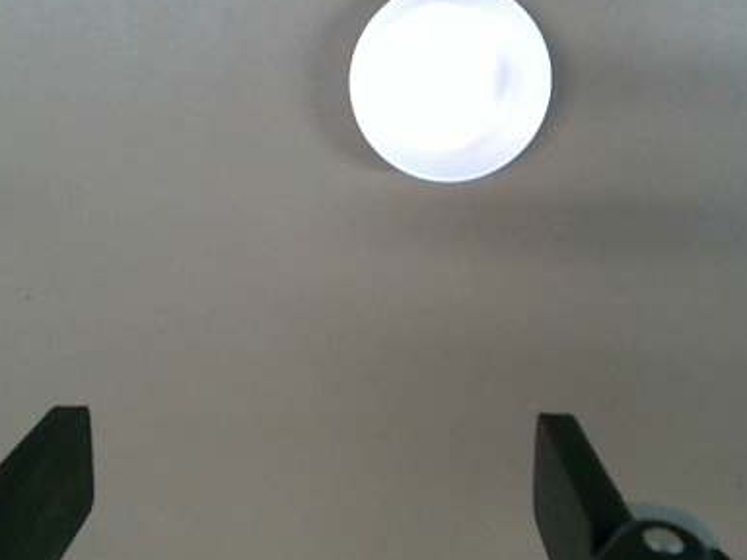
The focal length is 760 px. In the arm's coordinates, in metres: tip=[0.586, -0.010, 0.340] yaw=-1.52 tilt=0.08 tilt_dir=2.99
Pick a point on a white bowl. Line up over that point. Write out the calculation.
White bowl: at (448, 84)
Where the gripper would land: (355, 176)
Gap right in the image ≈ 0.060 m
Gap up in the image ≈ 0.061 m
Image right, in the arm's axes = (cos(yaw), sin(yaw)) = (cos(-1.52), sin(-1.52)) = (0.051, -0.999)
Image up, in the arm's axes = (-sin(yaw), cos(yaw)) = (0.999, 0.051)
Move = gap right × image right + gap up × image up = 0.060 × (0.051, -0.999) + 0.061 × (0.999, 0.051) = (0.064, -0.057) m
Goal = tip + move = (0.586, -0.010) + (0.064, -0.057) = (0.650, -0.067) m
Length of the move = √(0.064² + (-0.057)²) = 0.086 m
Lined up before moving (within 0.02 m)? 0.086 ≥ 0.02, so no
